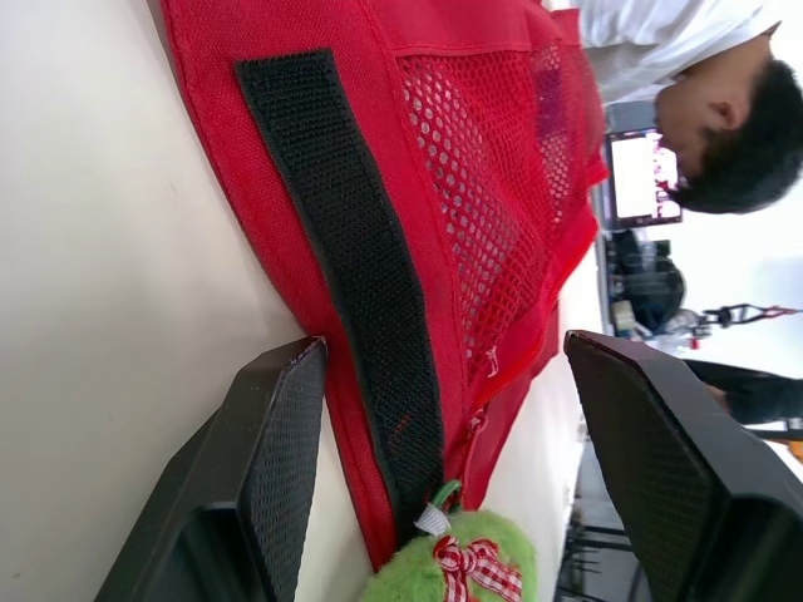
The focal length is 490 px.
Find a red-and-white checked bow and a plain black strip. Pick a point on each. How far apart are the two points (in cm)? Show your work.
Red-and-white checked bow: at (477, 566), depth: about 10.6 cm
Plain black strip: at (353, 289), depth: about 10.5 cm
Difference across the image: about 6.6 cm
Depth difference = 10.6 - 10.5 = 0.1 cm
Straight-line distance = sqrt(difference across the image^2 + depth difference^2) = sqrt(6.6^2 + 0.1^2) = 6.6 cm
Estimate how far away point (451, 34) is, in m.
0.135
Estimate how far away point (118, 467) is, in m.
0.070
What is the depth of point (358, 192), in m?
0.105
